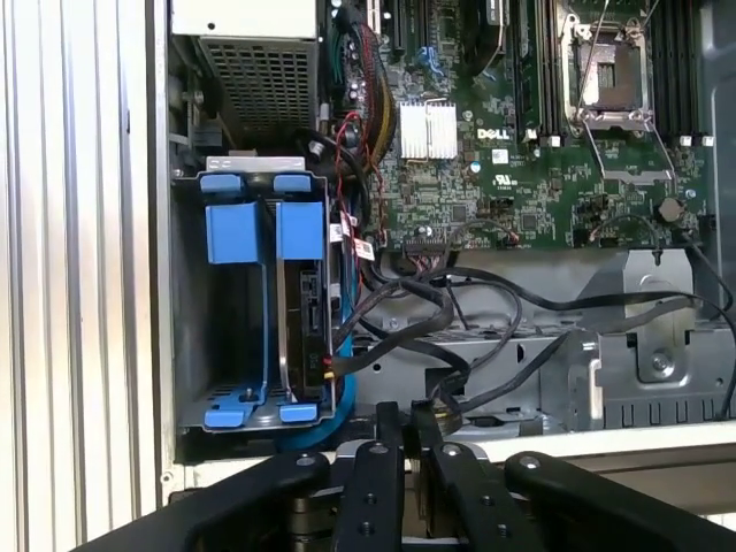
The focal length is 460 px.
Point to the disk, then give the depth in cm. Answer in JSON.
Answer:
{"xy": [308, 316], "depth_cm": 21.1}

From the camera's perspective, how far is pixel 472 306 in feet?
1.208

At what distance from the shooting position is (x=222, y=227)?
20.3 centimetres

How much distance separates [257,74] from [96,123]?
192 millimetres

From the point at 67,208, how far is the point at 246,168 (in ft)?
0.717

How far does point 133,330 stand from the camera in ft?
1.129

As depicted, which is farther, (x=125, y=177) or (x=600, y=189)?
(x=600, y=189)

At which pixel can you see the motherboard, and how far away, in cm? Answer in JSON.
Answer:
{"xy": [506, 151], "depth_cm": 36.4}

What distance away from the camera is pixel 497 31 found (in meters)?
0.296

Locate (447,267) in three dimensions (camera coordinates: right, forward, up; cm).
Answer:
(6.5, 36.6, 1.2)

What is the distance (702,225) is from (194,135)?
405 millimetres

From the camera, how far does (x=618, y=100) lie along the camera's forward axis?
37.6 centimetres

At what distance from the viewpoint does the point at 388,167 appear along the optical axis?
1.150 feet

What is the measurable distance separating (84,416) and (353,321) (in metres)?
0.244

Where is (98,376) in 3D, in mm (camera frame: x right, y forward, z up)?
(-202, 339, -71)

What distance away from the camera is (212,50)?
20.5 centimetres

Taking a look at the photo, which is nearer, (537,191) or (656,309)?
(656,309)

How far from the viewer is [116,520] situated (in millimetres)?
334

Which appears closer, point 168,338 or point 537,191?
point 168,338
